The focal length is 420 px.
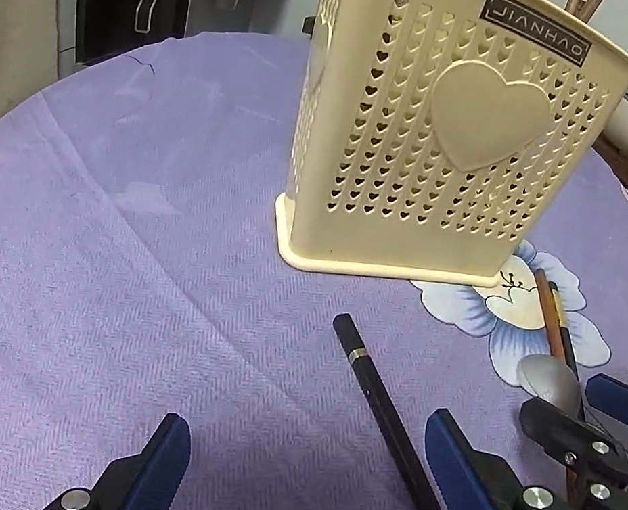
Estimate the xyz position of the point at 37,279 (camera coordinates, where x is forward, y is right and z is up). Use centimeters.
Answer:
(16.4, -12.9, -0.8)

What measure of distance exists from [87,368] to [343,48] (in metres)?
0.152

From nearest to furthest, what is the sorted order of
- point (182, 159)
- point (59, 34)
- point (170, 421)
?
point (170, 421) < point (182, 159) < point (59, 34)

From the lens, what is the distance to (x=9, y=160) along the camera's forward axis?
0.737 feet

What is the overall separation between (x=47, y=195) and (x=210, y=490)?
0.622ft

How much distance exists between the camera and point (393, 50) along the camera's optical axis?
0.132 meters

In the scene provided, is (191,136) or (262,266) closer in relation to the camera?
(262,266)

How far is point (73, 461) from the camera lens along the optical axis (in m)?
0.112

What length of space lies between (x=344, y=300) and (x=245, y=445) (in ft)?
0.285

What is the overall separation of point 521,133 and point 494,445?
13.6 cm

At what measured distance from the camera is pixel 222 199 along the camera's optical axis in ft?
0.763

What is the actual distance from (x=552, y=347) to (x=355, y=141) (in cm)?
15.8

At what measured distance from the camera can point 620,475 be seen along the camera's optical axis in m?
0.092

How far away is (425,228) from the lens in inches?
7.83

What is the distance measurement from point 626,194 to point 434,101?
49.1cm

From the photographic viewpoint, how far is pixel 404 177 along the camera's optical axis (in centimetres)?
17.8

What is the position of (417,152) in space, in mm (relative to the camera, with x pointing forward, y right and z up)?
(168, 43, 44)

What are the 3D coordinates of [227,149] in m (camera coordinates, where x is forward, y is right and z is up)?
(0.272, -0.058, 0.072)

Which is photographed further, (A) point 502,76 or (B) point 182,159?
(B) point 182,159

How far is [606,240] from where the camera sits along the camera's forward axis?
0.322 m

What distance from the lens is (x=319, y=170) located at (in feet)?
0.563

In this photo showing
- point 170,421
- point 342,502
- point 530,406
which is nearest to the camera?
point 170,421

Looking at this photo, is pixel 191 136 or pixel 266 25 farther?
pixel 266 25
